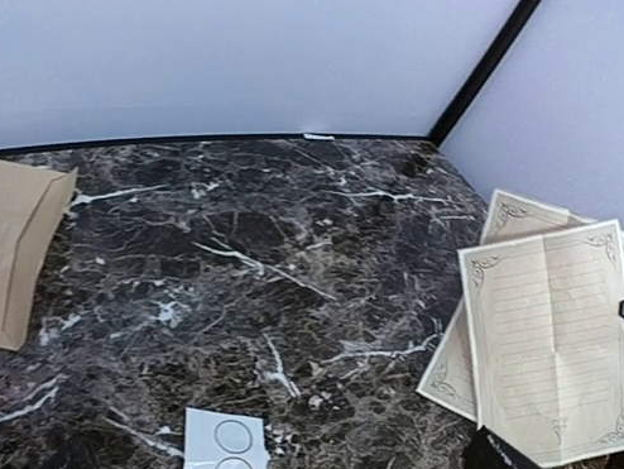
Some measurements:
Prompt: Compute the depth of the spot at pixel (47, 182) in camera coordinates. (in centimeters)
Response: Its depth is about 40.4 cm.

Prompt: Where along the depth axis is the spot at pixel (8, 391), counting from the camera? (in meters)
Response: The depth is 0.262 m.

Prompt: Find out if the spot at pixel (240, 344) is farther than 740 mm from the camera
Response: No

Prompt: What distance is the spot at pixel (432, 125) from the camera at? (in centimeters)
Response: 97.3 cm from the camera.

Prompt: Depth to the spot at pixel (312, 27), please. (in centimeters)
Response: Its depth is about 56.4 cm.

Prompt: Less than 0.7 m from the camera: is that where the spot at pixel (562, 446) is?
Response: Yes

